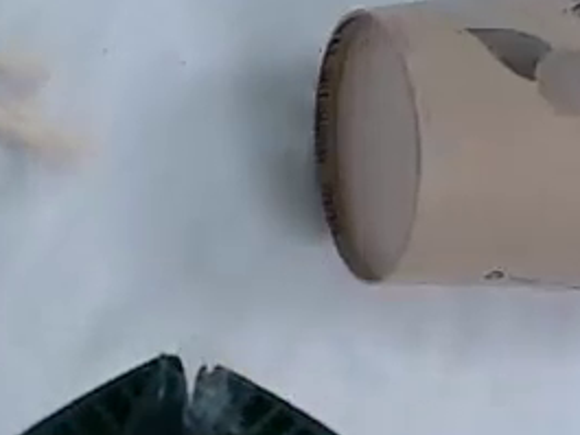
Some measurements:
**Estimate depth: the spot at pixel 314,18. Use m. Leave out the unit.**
0.224

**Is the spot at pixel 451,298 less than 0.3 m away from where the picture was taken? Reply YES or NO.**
YES

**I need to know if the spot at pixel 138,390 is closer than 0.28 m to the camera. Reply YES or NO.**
YES

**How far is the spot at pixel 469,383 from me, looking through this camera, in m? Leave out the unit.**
0.226

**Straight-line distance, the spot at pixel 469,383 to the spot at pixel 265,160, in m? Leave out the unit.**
0.069

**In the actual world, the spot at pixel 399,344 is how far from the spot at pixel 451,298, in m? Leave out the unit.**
0.017

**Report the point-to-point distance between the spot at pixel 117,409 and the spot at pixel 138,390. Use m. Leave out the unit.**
0.005

